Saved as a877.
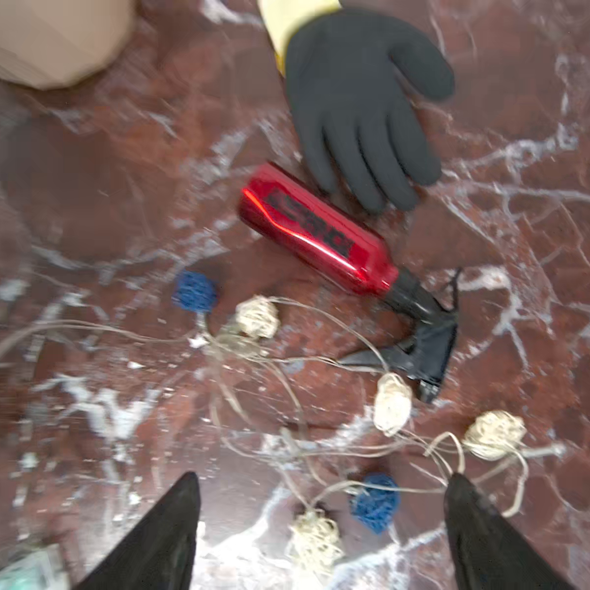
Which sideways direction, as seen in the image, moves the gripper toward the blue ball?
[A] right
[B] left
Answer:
[B]
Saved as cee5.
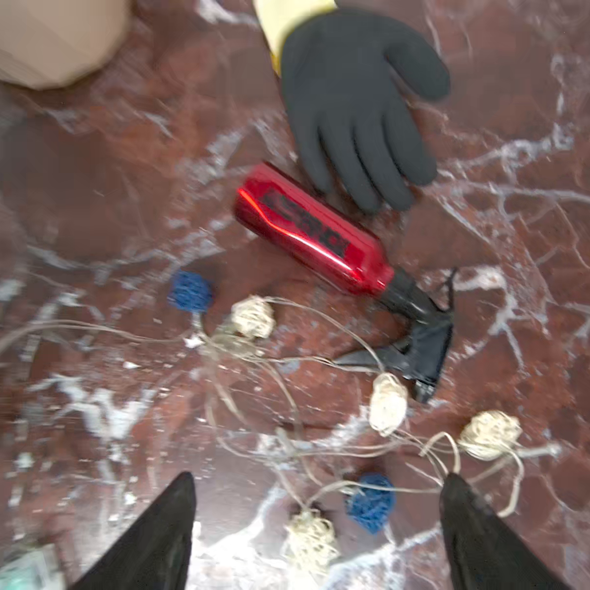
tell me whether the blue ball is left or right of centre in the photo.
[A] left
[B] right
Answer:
[A]
